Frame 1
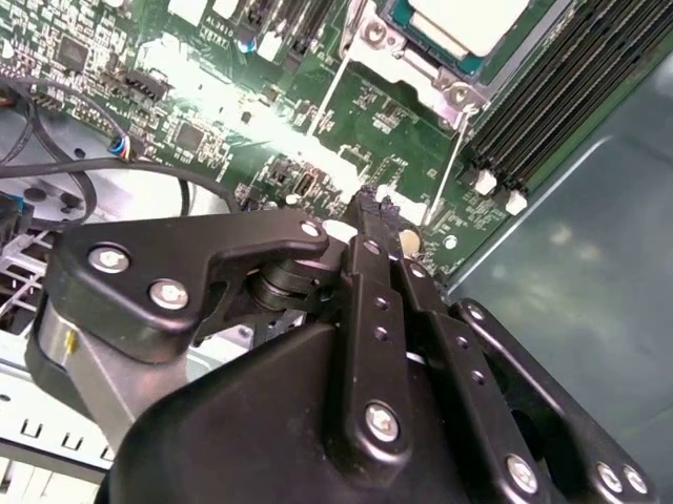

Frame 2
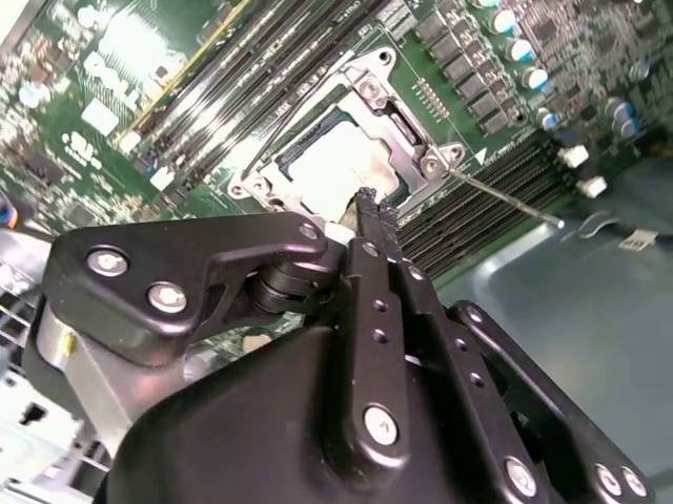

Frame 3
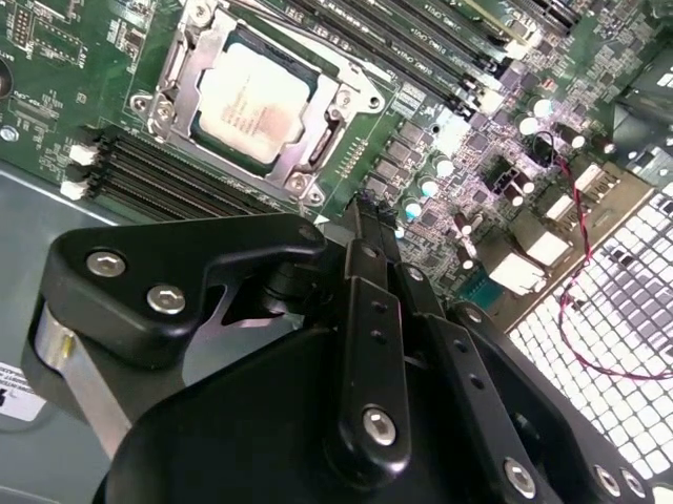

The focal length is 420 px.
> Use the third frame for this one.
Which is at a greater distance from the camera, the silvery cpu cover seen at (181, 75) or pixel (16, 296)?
Pixel (16, 296)
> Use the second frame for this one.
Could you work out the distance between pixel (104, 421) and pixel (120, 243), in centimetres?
Roughly 3.0 centimetres
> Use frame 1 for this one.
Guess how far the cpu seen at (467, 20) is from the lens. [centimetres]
Roughly 16.7 centimetres
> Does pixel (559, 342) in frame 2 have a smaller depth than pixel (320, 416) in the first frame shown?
No
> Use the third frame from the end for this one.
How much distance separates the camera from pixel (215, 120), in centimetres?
Roughly 19.8 centimetres
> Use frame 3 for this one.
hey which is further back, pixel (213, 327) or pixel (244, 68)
Pixel (244, 68)
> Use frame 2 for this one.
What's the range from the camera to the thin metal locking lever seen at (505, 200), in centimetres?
Roughly 21.0 centimetres
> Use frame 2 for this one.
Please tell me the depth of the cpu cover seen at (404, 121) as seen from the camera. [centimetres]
Roughly 19.0 centimetres
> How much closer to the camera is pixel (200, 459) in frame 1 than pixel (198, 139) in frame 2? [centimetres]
14.2 centimetres
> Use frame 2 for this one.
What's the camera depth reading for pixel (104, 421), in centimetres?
Roughly 6.6 centimetres
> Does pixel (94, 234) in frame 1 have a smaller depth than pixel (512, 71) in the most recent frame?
Yes
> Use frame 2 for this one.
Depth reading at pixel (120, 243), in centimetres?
Roughly 7.6 centimetres
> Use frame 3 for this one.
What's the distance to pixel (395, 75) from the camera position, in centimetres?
Roughly 18.5 centimetres
